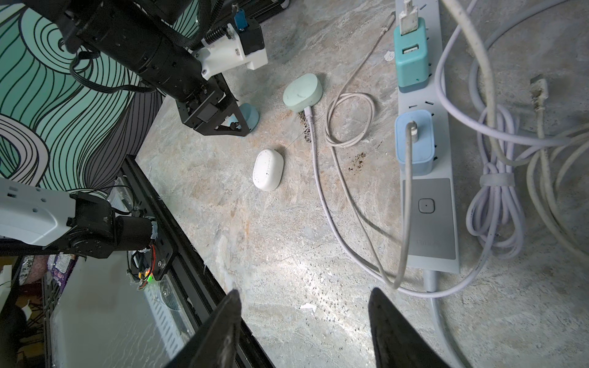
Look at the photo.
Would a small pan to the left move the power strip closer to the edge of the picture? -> Yes.
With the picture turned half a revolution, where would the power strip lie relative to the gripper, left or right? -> Left.
